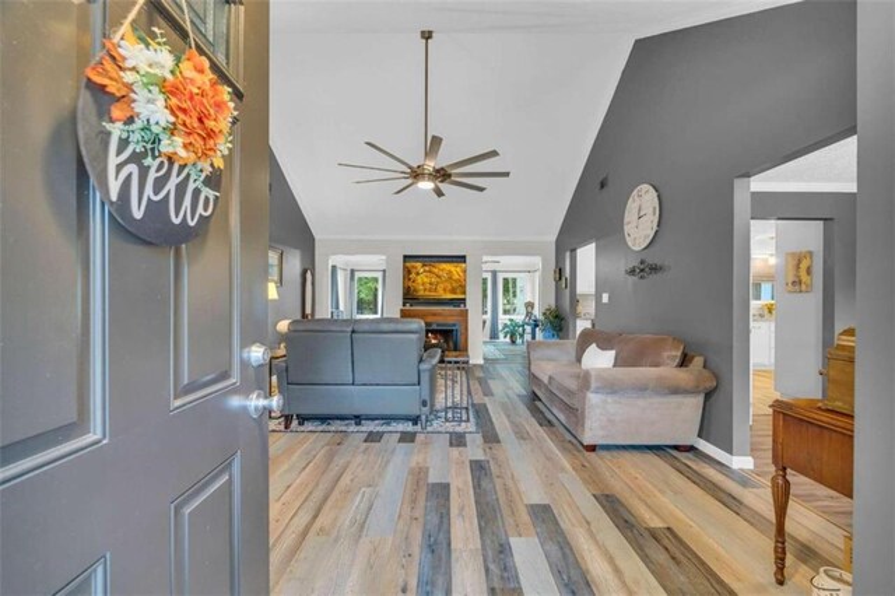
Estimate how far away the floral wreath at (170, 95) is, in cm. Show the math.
Edges: (103, 44), (231, 147)
Physical size ~ 24.8 cm
Apparent size = sqrt((231 - 103)**2 + (147 - 44)**2) = 164 px
Focal length ~ 400 px
Distance from the camera = focal length * physical size / apparent size = 400 * 24.8 / 164 = 60.5 cm
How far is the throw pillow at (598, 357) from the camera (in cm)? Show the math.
Edges: (581, 356), (615, 356)
Physical size ~ 32.4 cm
Apparent size = 615 - 581 = 34 px
Distance from the camera = focal length * physical size / apparent size = 400 * 32.4 / 34 = 381.2 cm
